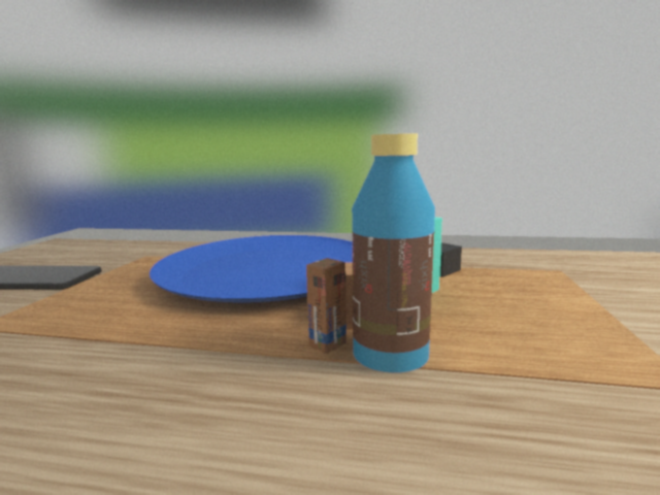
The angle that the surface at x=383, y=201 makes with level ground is 64 degrees.
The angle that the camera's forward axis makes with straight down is 76 degrees.
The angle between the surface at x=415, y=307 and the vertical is 0 degrees.
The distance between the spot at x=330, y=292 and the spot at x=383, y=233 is 0.07 meters.
